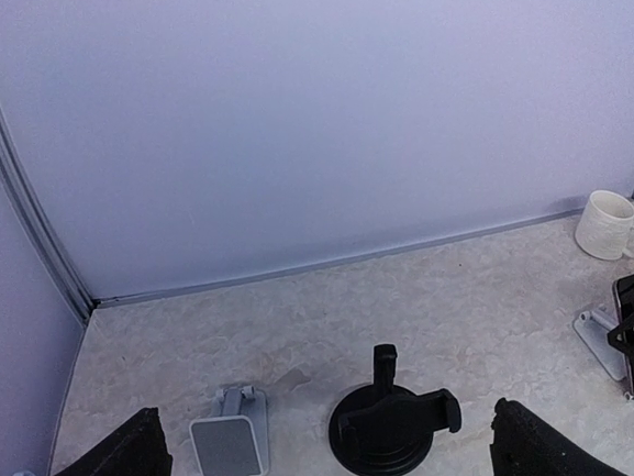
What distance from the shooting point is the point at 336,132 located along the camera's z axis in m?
0.525

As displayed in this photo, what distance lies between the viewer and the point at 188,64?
0.439 meters

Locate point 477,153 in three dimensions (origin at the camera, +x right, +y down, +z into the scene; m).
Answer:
(0.257, -0.136, 0.577)

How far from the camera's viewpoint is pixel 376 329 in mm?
500

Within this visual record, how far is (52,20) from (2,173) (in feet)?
0.759

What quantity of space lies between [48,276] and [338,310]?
476 millimetres

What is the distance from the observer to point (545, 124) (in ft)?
1.842

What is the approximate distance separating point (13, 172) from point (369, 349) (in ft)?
1.860

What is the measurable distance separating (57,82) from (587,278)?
0.828 metres

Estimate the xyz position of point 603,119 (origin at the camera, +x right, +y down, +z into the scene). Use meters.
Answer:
(0.538, -0.224, 0.568)

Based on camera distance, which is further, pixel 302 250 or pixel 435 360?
pixel 302 250

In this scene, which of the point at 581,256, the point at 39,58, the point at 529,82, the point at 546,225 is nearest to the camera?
the point at 39,58

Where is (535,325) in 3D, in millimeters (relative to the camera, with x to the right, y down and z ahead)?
(296, 119, 460)

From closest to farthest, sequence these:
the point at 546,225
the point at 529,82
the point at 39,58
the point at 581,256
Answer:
1. the point at 39,58
2. the point at 529,82
3. the point at 581,256
4. the point at 546,225

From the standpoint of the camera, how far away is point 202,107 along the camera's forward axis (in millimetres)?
475

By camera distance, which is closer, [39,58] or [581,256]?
[39,58]

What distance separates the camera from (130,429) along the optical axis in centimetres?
7.9

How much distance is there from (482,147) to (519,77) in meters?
0.130

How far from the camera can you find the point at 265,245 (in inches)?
24.24

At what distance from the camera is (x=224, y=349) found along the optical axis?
49.9 centimetres

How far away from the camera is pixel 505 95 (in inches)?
20.59

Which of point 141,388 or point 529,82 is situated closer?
point 141,388

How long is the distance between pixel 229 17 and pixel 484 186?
476 mm
